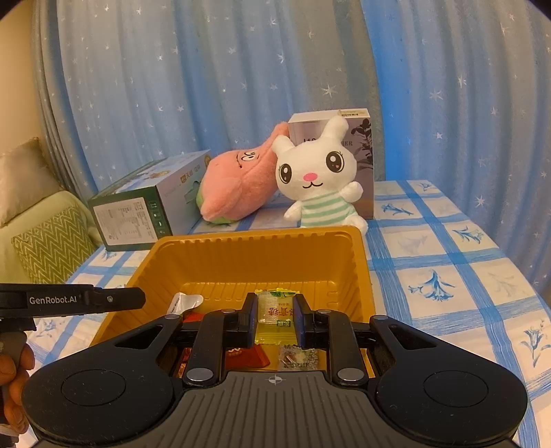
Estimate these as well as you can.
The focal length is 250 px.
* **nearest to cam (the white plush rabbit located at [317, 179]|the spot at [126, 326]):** the spot at [126, 326]
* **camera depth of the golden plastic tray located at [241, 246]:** 13 inches
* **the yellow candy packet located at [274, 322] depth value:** 5 inches
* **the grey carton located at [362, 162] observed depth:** 15 inches
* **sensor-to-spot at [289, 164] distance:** 14 inches
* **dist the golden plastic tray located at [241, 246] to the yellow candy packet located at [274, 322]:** 8 inches
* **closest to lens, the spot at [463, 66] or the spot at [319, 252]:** the spot at [319, 252]
